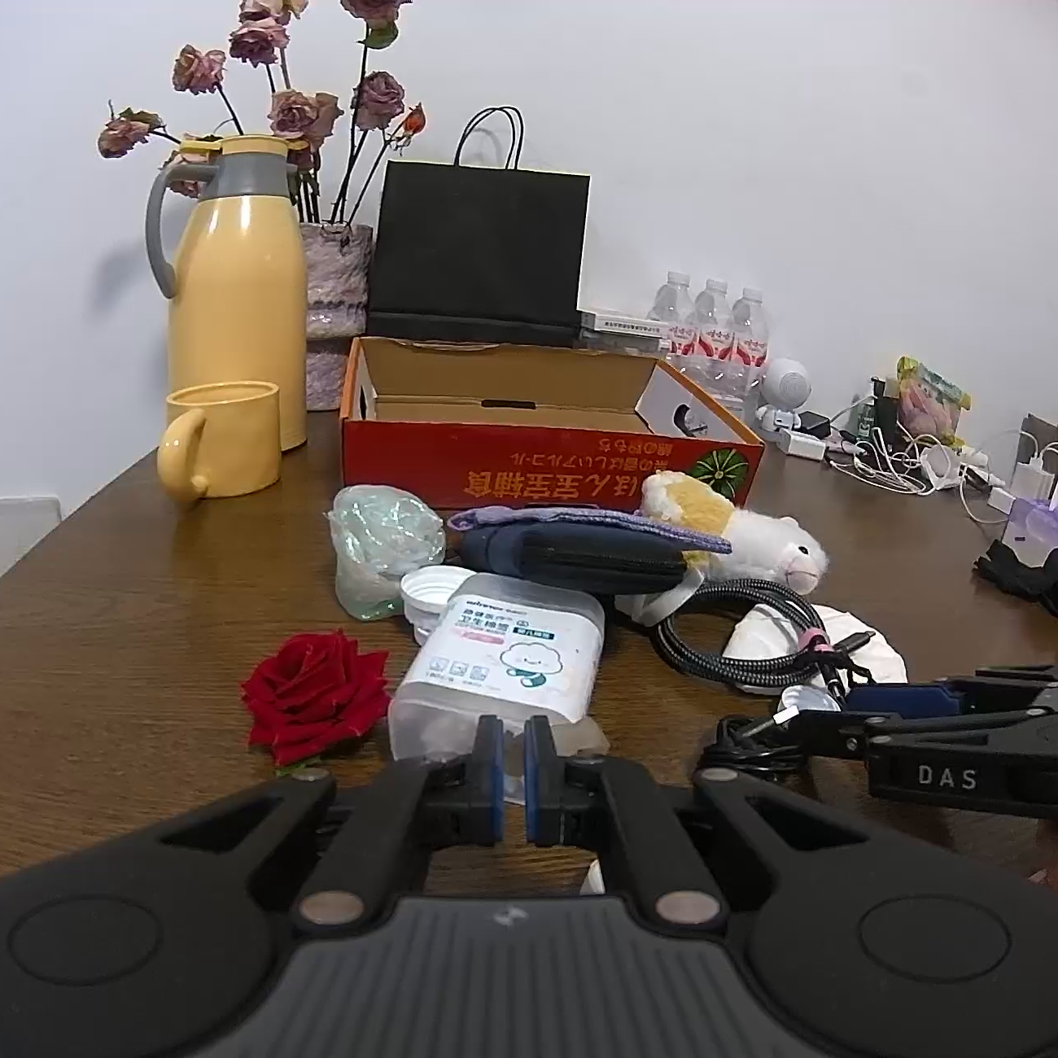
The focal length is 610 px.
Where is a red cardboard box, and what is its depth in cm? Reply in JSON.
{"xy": [531, 405], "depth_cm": 63.1}
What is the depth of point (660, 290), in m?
0.784
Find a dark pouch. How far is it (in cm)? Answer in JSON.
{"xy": [599, 560], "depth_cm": 22.8}
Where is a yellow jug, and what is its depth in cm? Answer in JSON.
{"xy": [237, 284], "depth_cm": 43.7}
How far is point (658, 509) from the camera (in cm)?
34.0
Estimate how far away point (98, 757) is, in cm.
18.7
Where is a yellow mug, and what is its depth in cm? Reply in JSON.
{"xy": [219, 446], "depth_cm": 40.6}
